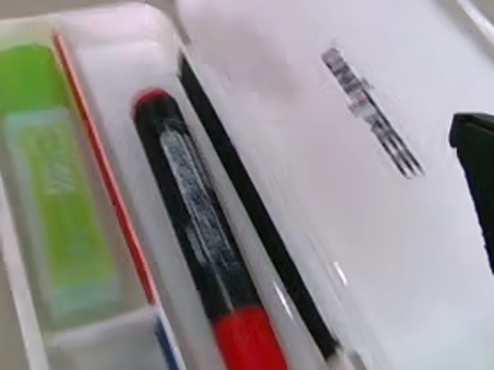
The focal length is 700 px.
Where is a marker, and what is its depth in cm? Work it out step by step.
Location: (234, 308)
Opposite edges: (189, 270), (238, 250)
Apparent size = √((238 - 189)² + (270 - 250)²) = 53 px
Actual size ≈ 1.7 cm
Depth = focal length × actual size / apparent size = 700 × 1.7 / 53 = 22.5 cm
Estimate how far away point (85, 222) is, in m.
0.231
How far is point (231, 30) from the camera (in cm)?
28.8
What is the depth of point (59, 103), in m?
0.255
